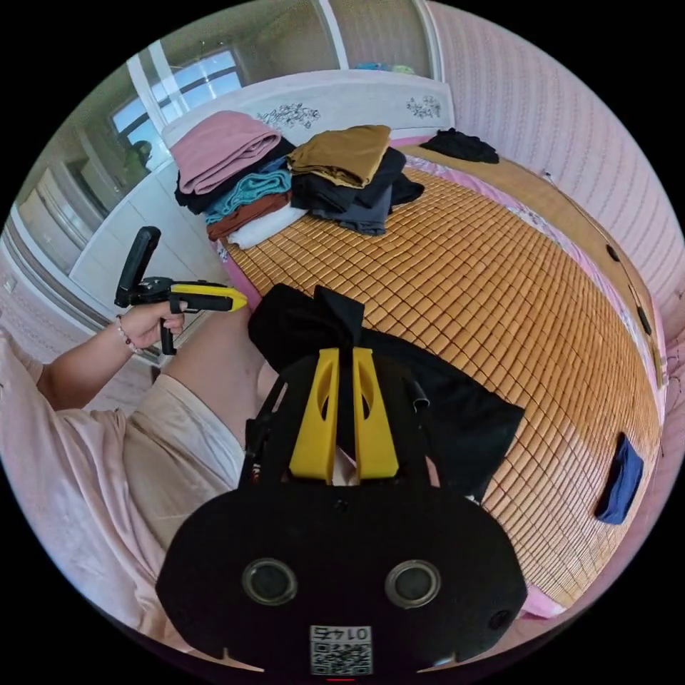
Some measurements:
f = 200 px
Question: How much distance separates the camera from the point at column 179, row 399?
A. 19.6 centimeters
B. 28.0 centimeters
Answer: B

Question: What distance separates the point at column 382, row 299 from the camera?
A. 89.6 centimeters
B. 43.0 centimeters
C. 388.6 centimeters
D. 186.6 centimeters
Answer: B

Question: How far is it from the point at column 179, row 399 over to the point at column 504, row 435?
A. 27.4 centimeters
B. 59.3 centimeters
C. 12.7 centimeters
Answer: B

Question: How far into the scene is the point at column 459, row 353, counting from the camera?
A. 208.7 centimeters
B. 116.1 centimeters
C. 64.6 centimeters
D. 35.9 centimeters
Answer: D

Question: Who is nearer to the camera, the point at column 198, row 411 or the point at column 349, row 197?
A. the point at column 349, row 197
B. the point at column 198, row 411
Answer: B

Question: Tell me how far into the scene the point at column 387, row 260 sits, measured from the camera.
A. 69.3 centimeters
B. 47.4 centimeters
Answer: B

Question: how far away is the point at column 382, row 299 from the point at column 459, row 353
A. 20.1 centimeters
B. 10.3 centimeters
Answer: A

Question: what is distance between the point at column 349, row 197 and the point at column 387, row 260
A. 22.6 centimeters
B. 12.9 centimeters
Answer: A

